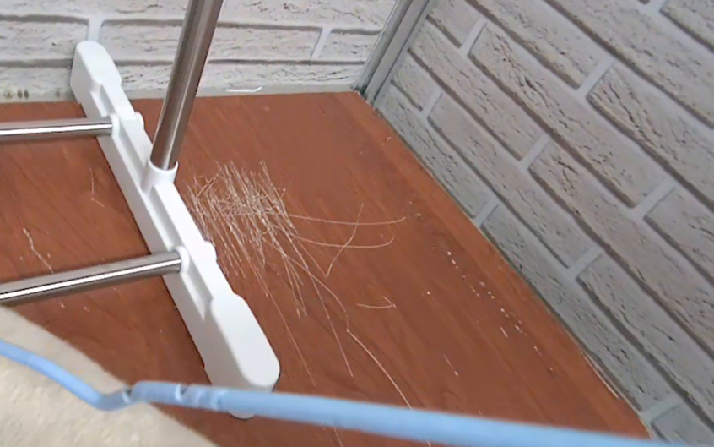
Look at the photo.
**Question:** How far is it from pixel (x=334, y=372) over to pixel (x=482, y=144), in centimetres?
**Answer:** 40.4 centimetres

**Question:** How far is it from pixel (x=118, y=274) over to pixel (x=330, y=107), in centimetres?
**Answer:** 41.7 centimetres

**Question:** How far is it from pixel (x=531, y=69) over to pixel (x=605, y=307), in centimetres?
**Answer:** 25.6 centimetres

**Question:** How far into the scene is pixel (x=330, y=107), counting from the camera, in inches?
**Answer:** 29.2 inches

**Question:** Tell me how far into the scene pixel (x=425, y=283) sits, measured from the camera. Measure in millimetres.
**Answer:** 595 millimetres

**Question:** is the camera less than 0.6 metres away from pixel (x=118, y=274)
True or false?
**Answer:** true

